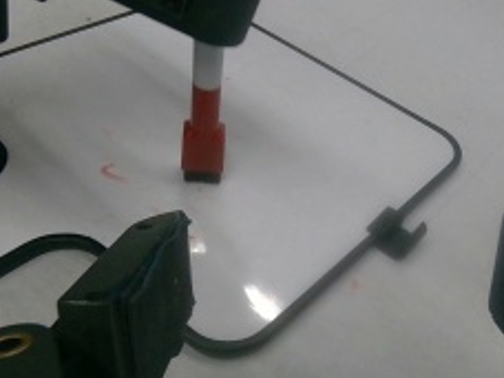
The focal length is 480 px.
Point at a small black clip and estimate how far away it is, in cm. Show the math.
Position in the image: (396, 239)
Edge pixels: (379, 214), (412, 247)
Size in pixels = √((412 - 379)² + (247 - 214)²) = 47 px
Physical size ≈ 1.8 cm
Depth = focal length · physical size / size in pixels = 480 · 1.8 / 47 = 18.4 cm
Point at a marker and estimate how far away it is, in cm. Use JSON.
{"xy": [202, 135], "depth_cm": 18.0}
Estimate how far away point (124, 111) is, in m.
0.222
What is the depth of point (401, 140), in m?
0.232
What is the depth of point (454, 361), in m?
0.162
